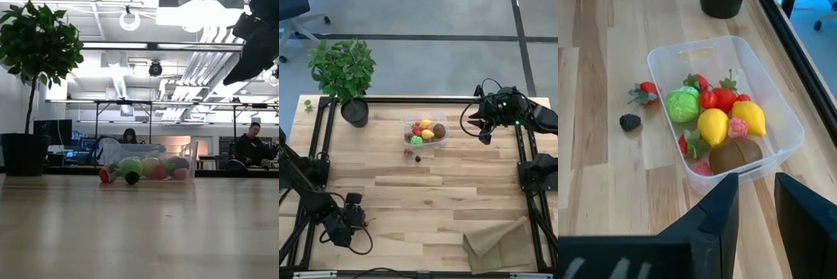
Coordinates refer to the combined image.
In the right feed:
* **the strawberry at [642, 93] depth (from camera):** 37.0 centimetres
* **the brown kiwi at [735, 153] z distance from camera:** 29.8 centimetres
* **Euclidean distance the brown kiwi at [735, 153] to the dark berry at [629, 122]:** 15.1 centimetres
